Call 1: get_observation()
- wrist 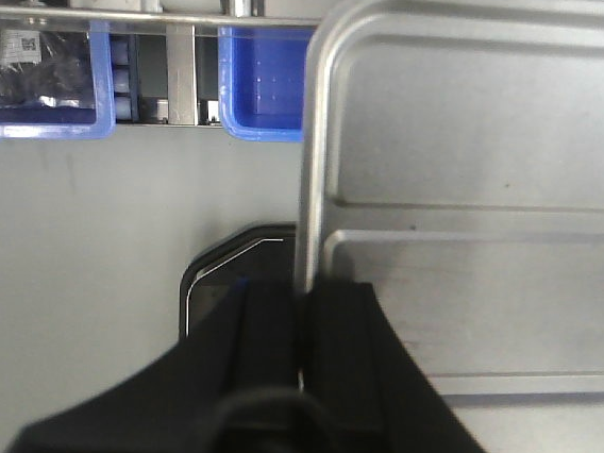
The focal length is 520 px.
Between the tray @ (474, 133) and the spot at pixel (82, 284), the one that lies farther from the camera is the spot at pixel (82, 284).
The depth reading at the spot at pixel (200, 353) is 8.6 cm.
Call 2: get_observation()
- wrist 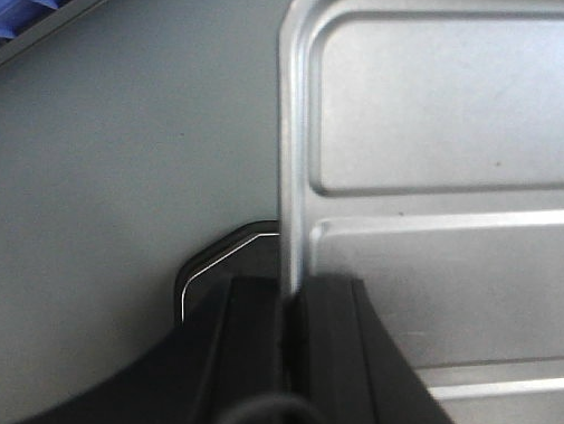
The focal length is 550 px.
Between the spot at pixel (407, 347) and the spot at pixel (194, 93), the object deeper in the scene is the spot at pixel (194, 93).
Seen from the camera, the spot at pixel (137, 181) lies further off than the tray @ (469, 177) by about 77.6 cm.
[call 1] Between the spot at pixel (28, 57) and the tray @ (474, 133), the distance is 72.7 cm.
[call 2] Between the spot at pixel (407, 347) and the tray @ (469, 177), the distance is 4.4 cm.
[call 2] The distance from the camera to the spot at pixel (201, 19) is 88.7 cm.
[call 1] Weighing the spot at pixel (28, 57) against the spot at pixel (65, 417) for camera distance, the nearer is the spot at pixel (65, 417).
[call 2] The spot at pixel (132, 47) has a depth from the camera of 89.1 cm.
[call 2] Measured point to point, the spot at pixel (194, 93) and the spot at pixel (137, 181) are 17.1 cm apart.
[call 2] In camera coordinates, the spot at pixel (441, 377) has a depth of 14.3 cm.
